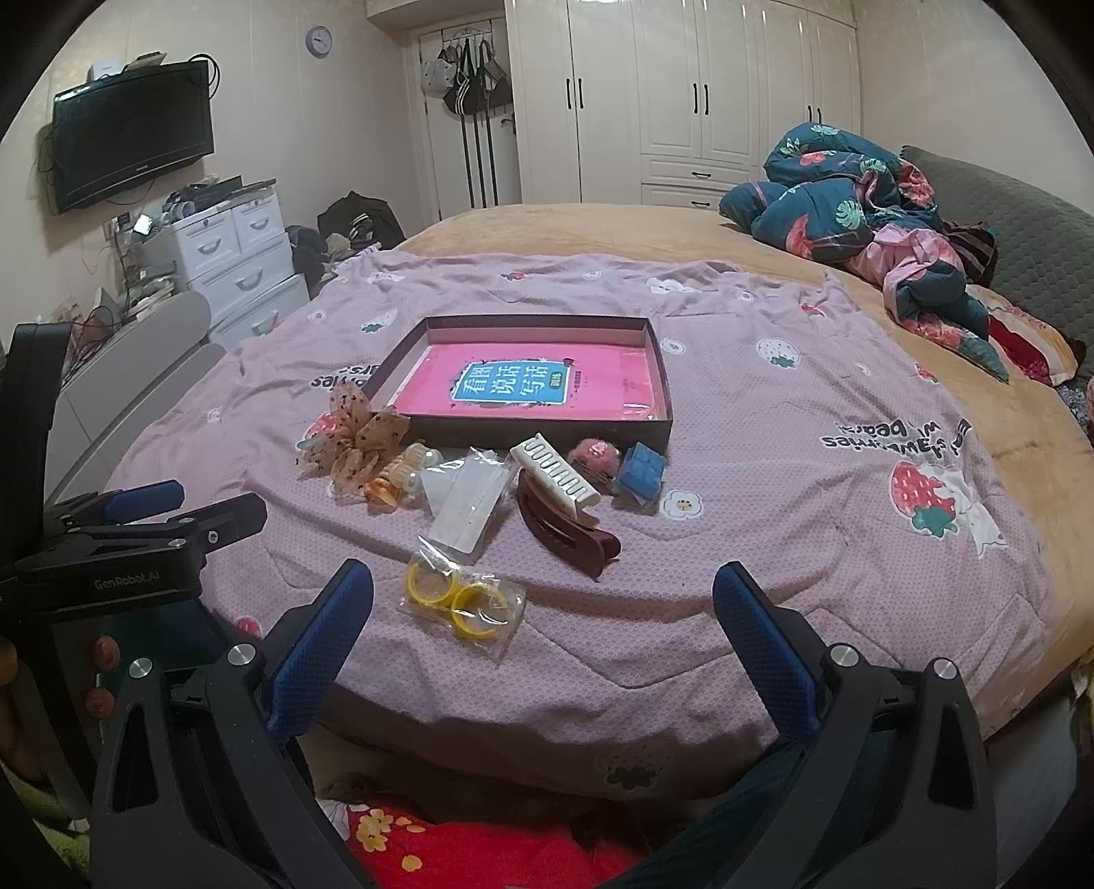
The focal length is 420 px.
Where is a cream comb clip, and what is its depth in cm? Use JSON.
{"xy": [560, 479], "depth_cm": 30.6}
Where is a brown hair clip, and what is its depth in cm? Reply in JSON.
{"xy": [586, 548], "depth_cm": 27.3}
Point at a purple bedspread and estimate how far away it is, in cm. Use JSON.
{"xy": [822, 461], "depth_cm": 33.3}
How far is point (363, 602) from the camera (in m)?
0.11
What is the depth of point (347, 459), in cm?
34.9
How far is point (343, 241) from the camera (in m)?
1.75
